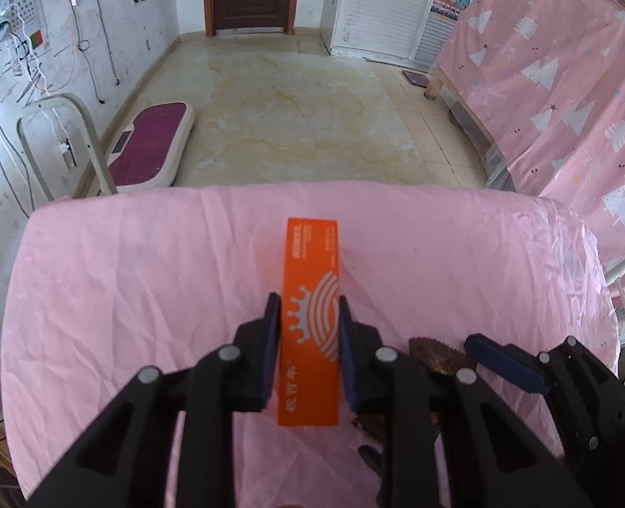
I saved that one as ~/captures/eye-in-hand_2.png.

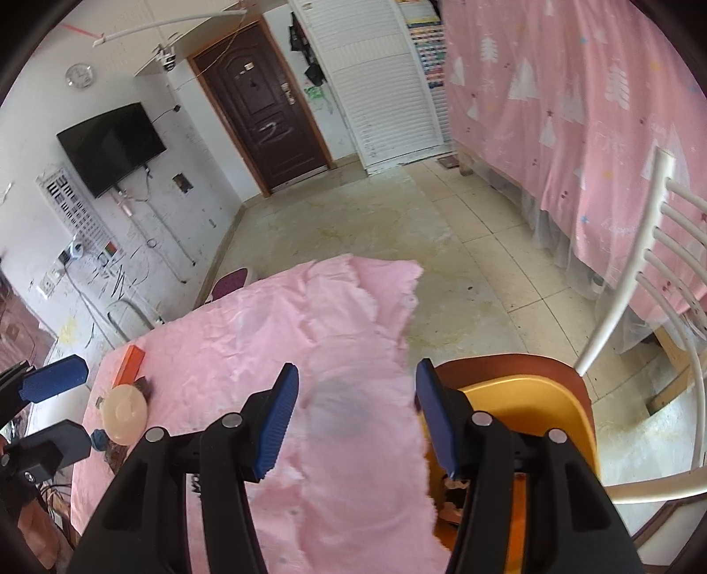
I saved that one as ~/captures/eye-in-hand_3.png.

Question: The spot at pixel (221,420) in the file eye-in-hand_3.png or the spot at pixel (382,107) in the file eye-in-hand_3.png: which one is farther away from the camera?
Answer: The spot at pixel (382,107) in the file eye-in-hand_3.png.

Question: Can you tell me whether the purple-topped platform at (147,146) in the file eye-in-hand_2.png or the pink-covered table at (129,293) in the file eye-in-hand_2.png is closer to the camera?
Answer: The pink-covered table.

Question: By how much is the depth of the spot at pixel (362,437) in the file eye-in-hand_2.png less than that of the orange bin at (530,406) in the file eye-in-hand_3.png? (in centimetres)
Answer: 15.7 centimetres.

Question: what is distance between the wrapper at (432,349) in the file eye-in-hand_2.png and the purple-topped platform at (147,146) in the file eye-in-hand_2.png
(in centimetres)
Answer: 128.2 centimetres.

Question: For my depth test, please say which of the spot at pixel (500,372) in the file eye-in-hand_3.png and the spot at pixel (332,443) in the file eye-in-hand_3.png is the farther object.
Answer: The spot at pixel (500,372) in the file eye-in-hand_3.png.

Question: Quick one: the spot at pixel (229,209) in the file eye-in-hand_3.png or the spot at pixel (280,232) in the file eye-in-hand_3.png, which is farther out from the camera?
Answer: The spot at pixel (229,209) in the file eye-in-hand_3.png.

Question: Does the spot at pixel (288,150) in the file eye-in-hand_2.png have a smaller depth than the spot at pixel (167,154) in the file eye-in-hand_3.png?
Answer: Yes.

